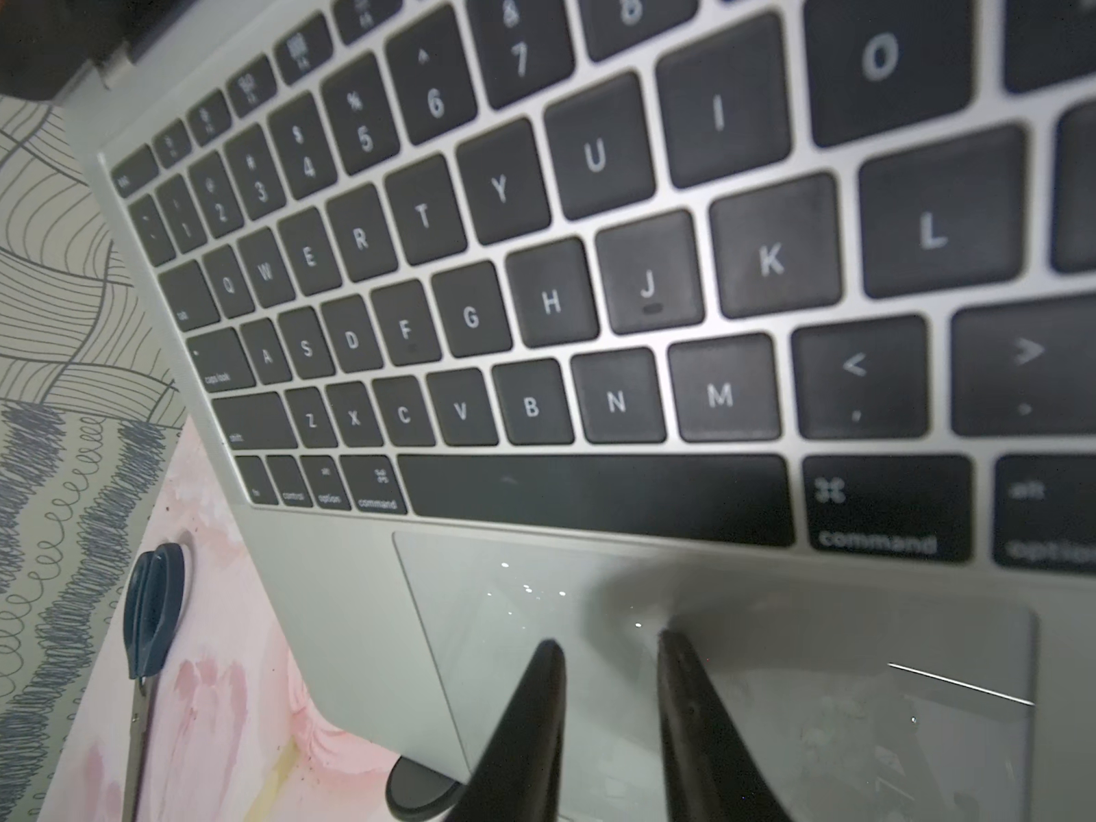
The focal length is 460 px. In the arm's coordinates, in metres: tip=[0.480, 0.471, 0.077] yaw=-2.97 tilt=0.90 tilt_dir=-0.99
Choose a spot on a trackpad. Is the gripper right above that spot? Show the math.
Trackpad: pixel (845, 639)
Going straight down, the gripper lands at: (627, 658)
Error right in the image ≈ 0.044 m
Error up in the image ≈ 0.008 m
Image right, in the arm's axes = (cos(yaw), sin(yaw)) = (cos(-2.97), sin(-2.97)) = (-0.985, -0.171)
Image up, in the arm's axes = (-sin(yaw), cos(yaw)) = (0.171, -0.985)
Move = error right × image right + error up × image up = 0.044 × (-0.985, -0.171) + 0.008 × (0.171, -0.985) = (-0.042, -0.015) m
New position = tip + move = (0.480, 0.471) + (-0.042, -0.015) = (0.438, 0.456) m
Distance to move = √((-0.042)² + (-0.015)²) = 0.045 m
Lined up (within 0.02 m)? 0.045 ≥ 0.02, so no
